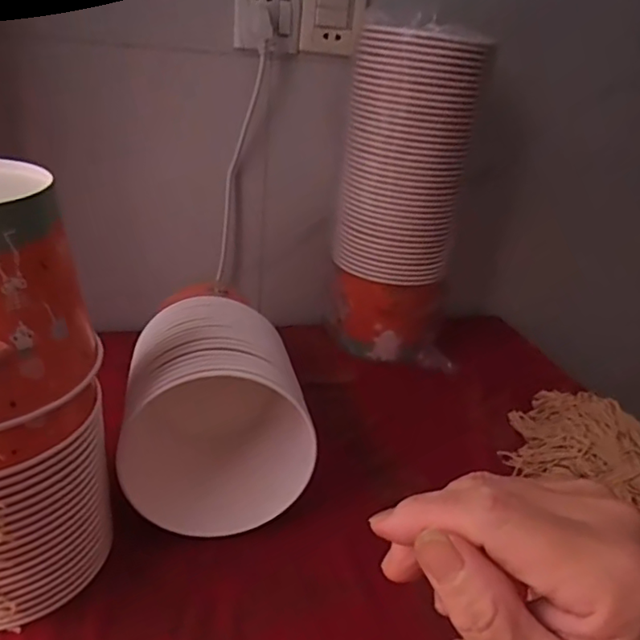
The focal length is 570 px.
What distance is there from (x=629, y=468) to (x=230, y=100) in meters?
0.649

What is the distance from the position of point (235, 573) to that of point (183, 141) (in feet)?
1.852

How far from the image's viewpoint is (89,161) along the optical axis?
2.551 feet

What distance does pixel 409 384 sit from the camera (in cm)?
78.9

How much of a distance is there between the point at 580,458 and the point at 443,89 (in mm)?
436

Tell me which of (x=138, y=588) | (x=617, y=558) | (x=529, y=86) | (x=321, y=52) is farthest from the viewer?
(x=321, y=52)

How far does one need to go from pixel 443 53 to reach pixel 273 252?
0.366 meters

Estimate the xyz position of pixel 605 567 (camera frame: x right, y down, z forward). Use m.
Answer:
(0.083, 0.072, 0.167)

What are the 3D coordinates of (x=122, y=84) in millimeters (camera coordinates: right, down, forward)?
(-261, -311, 755)

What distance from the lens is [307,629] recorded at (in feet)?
1.421

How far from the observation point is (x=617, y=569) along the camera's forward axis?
0.166 m

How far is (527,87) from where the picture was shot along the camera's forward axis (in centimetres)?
70.5

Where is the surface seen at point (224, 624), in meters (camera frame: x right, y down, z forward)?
(-0.073, 0.234, 0.439)

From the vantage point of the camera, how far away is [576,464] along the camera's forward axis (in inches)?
23.02

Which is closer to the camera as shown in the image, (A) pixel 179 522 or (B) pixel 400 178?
(A) pixel 179 522

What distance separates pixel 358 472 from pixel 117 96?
575 mm

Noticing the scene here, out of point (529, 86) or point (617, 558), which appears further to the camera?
point (529, 86)

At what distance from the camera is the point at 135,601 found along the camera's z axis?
45.3 centimetres

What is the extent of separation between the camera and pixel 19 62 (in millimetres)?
711

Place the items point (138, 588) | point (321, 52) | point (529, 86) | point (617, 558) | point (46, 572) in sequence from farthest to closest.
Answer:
point (321, 52) > point (529, 86) > point (138, 588) > point (46, 572) > point (617, 558)

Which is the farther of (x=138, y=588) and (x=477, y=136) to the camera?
(x=477, y=136)

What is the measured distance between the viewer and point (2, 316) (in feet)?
1.107

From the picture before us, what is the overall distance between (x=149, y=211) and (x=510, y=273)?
1.843 feet
